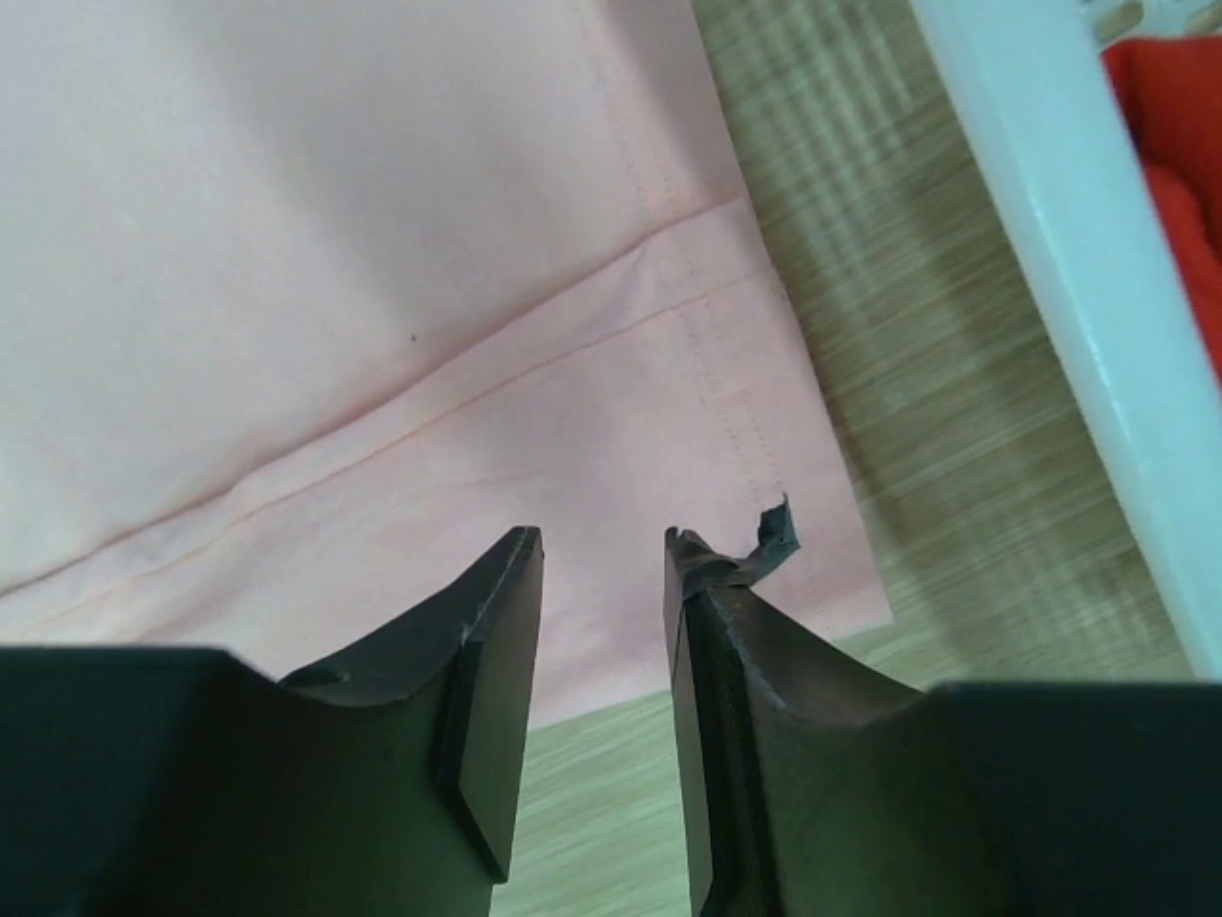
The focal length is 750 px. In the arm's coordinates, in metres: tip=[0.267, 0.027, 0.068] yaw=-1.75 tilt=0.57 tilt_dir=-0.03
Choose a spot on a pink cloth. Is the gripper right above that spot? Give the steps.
Pink cloth: at (379, 285)
Going straight down, the gripper lands at: (623, 458)
Error right in the image ≈ -0.064 m
Error up in the image ≈ 0.045 m
Image right, in the arm's axes = (cos(yaw), sin(yaw)) = (cos(-1.75), sin(-1.75)) = (-0.178, -0.984)
Image up, in the arm's axes = (-sin(yaw), cos(yaw)) = (0.984, -0.178)
Move = error right × image right + error up × image up = -0.064 × (-0.178, -0.984) + 0.045 × (0.984, -0.178) = (0.056, 0.055) m
Target = tip + move = (0.267, 0.027) + (0.056, 0.055) = (0.323, 0.082) m
Length of the move = √(0.056² + 0.055²) = 0.078 m
Lined up (within 0.02 m)? 0.078 ≥ 0.02, so no
